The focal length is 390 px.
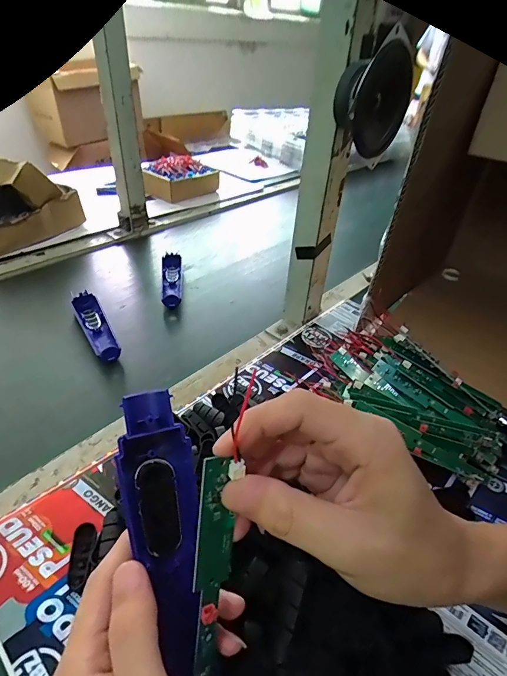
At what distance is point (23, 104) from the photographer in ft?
6.938

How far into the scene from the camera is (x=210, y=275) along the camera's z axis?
2.340 feet

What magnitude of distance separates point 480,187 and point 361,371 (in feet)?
1.232

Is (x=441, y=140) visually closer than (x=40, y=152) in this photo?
Yes

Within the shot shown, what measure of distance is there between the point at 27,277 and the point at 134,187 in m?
0.271

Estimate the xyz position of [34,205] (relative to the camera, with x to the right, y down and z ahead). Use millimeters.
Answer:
(-418, -253, 752)

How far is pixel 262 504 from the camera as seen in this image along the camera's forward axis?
17.6 cm

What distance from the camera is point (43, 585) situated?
29.9 centimetres

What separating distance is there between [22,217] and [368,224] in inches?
27.85

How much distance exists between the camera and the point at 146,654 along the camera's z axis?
0.565 feet

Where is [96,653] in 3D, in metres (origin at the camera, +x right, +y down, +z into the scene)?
(-0.071, 0.143, 0.178)

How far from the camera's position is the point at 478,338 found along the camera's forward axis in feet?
1.984

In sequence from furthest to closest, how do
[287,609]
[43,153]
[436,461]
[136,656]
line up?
[43,153]
[436,461]
[287,609]
[136,656]

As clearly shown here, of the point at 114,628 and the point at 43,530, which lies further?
the point at 43,530

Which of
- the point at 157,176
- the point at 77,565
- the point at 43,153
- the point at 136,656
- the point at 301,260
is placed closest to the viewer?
the point at 136,656

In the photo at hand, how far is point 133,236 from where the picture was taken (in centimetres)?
84.0

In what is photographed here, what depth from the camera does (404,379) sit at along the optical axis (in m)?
0.431

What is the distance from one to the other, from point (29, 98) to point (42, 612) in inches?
101.47

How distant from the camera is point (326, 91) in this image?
0.412 meters

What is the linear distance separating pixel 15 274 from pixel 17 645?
59.8 centimetres

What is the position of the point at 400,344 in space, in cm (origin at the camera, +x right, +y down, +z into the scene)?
(17.1, 0.8, 45.9)

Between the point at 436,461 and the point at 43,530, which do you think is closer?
the point at 43,530

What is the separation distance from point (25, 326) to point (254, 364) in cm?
45.6
